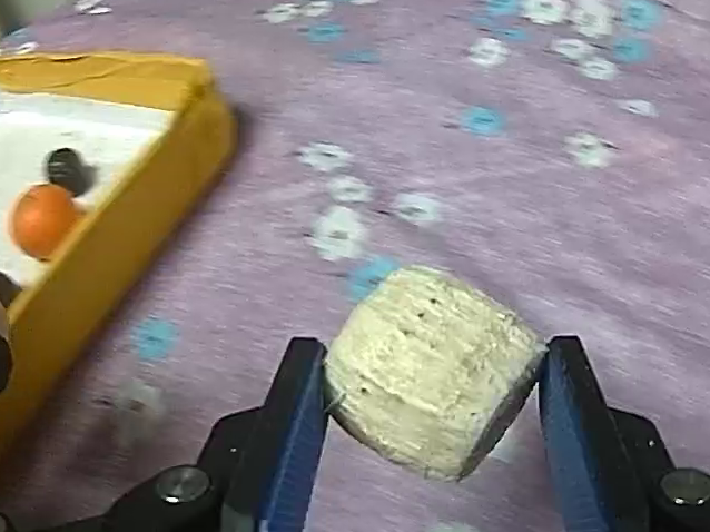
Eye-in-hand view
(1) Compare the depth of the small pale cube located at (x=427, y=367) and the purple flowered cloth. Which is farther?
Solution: the purple flowered cloth
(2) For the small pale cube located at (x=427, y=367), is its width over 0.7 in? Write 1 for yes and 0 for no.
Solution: 1
